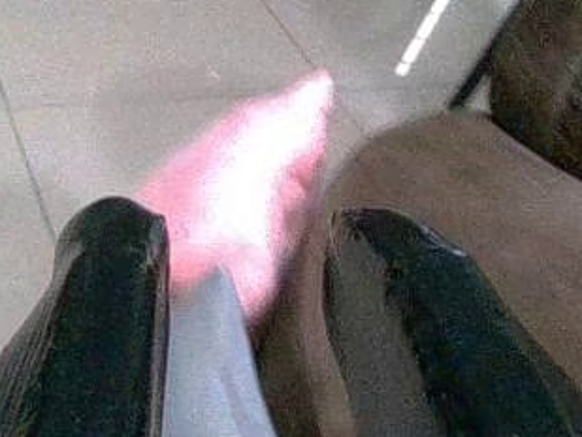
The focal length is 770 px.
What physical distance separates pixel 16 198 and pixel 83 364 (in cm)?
88.7

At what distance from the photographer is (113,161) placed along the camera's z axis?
3.238 feet

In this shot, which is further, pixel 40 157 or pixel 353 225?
pixel 40 157

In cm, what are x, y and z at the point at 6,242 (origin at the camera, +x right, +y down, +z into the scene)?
(-32.7, 2.8, 84.5)

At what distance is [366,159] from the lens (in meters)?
0.585

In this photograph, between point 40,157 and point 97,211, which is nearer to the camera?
point 97,211

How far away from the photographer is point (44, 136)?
97.4 centimetres

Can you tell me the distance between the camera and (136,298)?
0.228 feet

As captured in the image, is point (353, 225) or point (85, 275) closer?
point (85, 275)

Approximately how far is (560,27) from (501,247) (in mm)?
187

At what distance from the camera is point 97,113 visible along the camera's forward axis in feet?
3.400

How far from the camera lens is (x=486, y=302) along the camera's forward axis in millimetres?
74

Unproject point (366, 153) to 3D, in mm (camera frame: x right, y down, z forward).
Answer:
(56, -50, 594)

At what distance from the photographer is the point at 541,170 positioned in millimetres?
600

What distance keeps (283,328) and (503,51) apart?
30.6cm

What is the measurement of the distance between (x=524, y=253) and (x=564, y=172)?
0.135 metres

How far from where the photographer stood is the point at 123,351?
64mm

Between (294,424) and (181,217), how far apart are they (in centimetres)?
15.1

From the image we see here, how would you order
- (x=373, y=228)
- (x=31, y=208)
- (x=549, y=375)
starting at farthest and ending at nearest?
(x=31, y=208)
(x=373, y=228)
(x=549, y=375)

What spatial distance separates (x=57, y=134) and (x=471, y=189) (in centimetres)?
61.9

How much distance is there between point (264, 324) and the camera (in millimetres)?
490

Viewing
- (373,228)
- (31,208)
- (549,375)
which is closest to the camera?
(549,375)

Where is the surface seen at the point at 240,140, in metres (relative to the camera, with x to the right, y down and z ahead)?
(-0.038, -0.058, 0.565)
